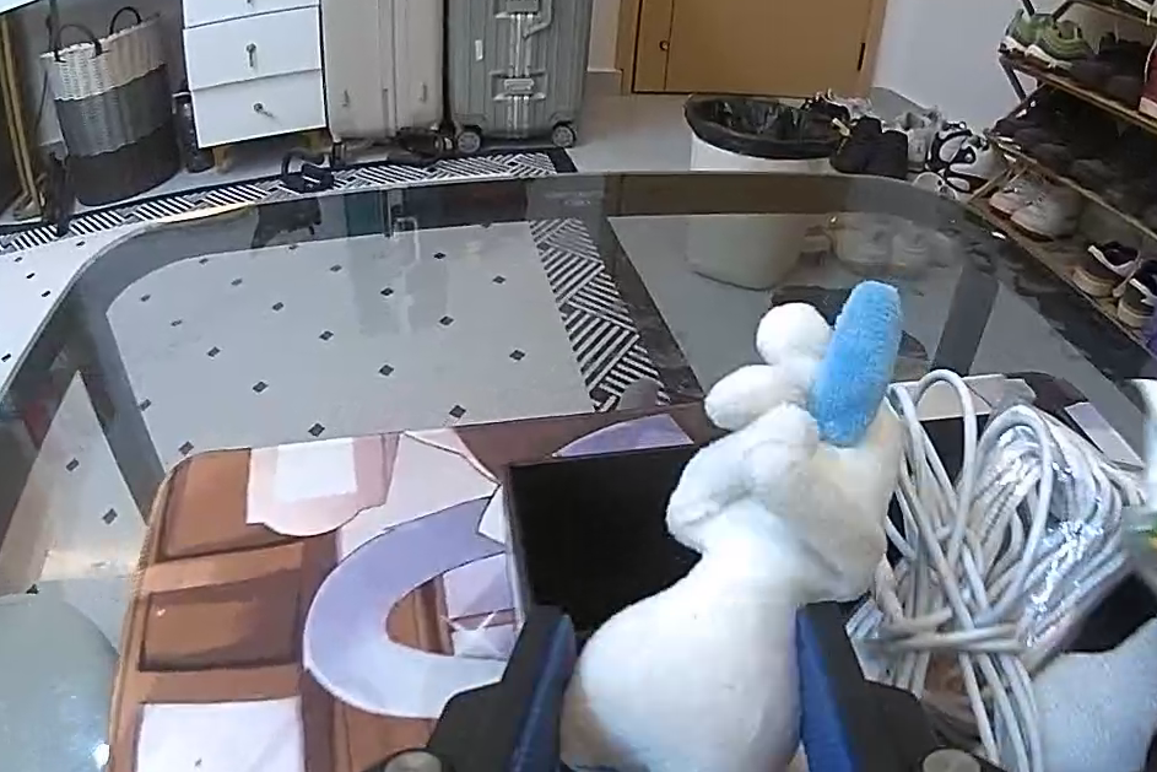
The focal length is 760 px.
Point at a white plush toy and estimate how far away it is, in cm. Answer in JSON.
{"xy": [686, 687], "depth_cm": 10.7}
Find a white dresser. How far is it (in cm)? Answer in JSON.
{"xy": [249, 0], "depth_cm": 131.6}
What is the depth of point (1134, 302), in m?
1.401
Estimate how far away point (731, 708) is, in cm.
10.6
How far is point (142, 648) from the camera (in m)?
0.193
